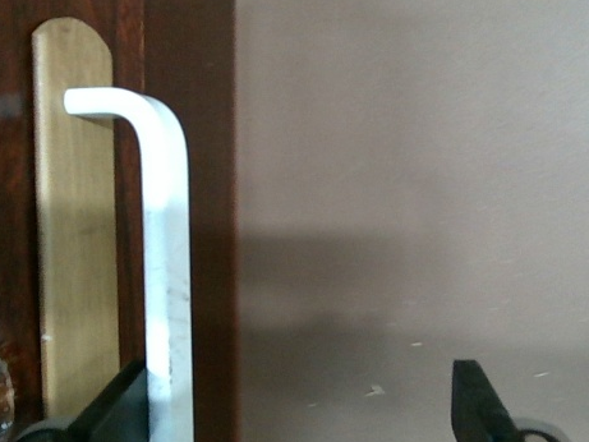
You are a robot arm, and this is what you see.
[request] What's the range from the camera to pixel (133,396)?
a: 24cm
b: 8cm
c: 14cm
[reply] c: 14cm
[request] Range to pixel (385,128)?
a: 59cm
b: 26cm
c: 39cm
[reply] b: 26cm
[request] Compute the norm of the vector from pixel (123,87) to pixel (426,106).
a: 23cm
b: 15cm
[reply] b: 15cm
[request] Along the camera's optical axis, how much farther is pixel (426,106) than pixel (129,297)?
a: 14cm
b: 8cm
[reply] b: 8cm
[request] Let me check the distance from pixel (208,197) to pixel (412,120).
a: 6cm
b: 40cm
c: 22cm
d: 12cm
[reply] d: 12cm
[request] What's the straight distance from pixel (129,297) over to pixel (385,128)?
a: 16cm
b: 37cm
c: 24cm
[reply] a: 16cm
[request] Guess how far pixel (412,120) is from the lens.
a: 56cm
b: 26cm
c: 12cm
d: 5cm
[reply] b: 26cm
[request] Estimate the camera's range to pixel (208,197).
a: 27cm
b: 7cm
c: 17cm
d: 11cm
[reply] a: 27cm
